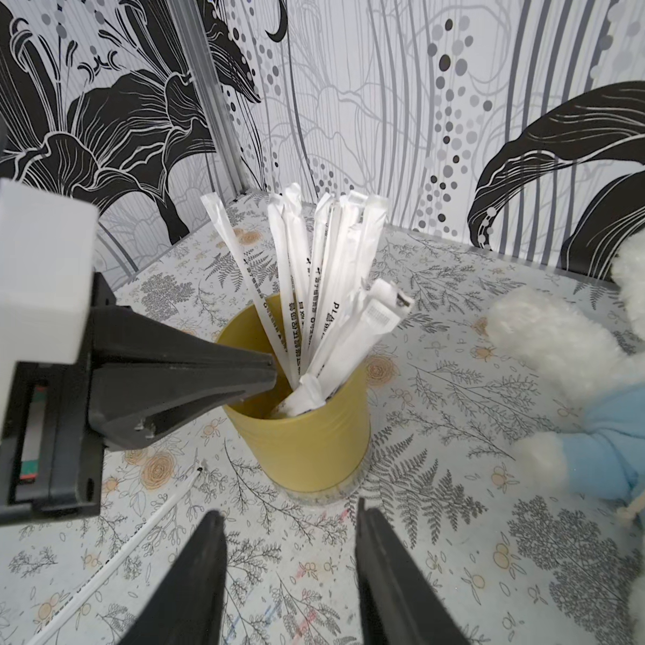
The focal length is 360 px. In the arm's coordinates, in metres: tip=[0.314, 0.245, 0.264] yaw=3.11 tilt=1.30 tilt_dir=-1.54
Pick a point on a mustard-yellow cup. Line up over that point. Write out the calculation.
Mustard-yellow cup: at (309, 451)
Spot straight below the gripper: below the picture
Gap right in the picture ≈ -0.016 m
Gap up in the picture ≈ 0.094 m
Picture right, in the arm's axes = (cos(yaw), sin(yaw)) = (cos(3.11), sin(3.11)) = (-1.000, 0.032)
Picture up, in the arm's axes = (-sin(yaw), cos(yaw)) = (-0.032, -1.000)
Move = gap right * picture right + gap up * picture up = -0.016 * (-1.000, 0.032) + 0.094 * (-0.032, -1.000) = (0.013, -0.095) m
Target = tip + move = (0.314, 0.245) + (0.013, -0.095) = (0.327, 0.150) m
Length of the move = sqrt(0.013^2 + (-0.095)^2) = 0.096 m
Lined up to begin with (within 0.02 m)? 0.096 >= 0.02, so no
